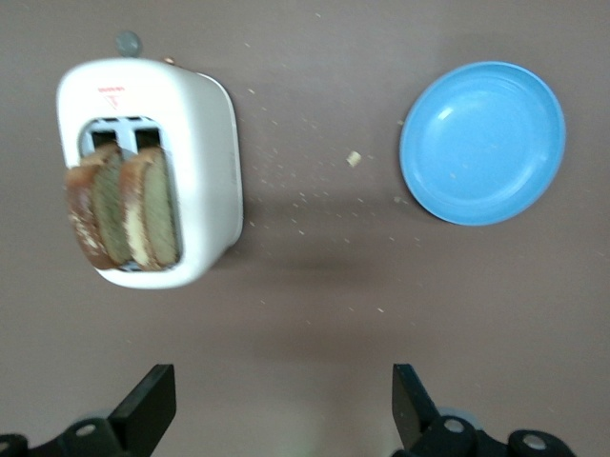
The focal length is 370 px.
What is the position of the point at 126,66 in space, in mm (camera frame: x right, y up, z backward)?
(-160, 146, -321)

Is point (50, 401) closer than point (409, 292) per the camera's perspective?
No

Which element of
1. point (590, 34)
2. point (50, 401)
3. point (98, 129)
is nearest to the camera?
point (98, 129)

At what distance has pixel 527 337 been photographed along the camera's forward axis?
0.55 m

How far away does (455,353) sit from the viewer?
0.56 m

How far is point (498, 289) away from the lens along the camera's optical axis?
533mm

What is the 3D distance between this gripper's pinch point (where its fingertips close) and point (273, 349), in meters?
0.43

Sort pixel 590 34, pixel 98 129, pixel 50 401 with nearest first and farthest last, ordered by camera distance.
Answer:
pixel 98 129 → pixel 590 34 → pixel 50 401

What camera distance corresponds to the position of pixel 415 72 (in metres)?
0.46

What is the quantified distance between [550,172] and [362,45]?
11.26 inches

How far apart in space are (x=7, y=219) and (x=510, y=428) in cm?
84.5

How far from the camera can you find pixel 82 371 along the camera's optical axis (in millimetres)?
609

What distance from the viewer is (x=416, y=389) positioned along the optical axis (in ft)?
0.41

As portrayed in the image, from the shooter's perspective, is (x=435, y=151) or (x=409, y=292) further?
(x=409, y=292)

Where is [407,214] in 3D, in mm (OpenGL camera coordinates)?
(137, 24, -509)

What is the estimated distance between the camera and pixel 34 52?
471mm

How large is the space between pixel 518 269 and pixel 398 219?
0.19 m

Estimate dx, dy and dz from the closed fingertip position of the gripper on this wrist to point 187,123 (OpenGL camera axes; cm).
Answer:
(-10.0, 16.2, -17.2)

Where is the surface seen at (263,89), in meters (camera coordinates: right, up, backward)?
(-0.057, 0.183, -0.472)

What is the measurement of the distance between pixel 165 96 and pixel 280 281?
0.30 m

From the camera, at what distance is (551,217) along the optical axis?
1.642 feet

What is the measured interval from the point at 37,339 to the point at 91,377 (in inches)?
4.11

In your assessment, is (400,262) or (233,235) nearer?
(233,235)

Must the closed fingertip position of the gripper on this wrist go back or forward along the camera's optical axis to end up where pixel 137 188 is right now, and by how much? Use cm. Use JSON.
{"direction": "forward", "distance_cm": 13.0}

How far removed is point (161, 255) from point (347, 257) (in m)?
0.27

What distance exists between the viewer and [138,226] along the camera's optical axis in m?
0.30

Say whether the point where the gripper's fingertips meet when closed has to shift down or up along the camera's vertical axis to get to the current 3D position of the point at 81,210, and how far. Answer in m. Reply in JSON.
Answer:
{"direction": "up", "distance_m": 0.079}
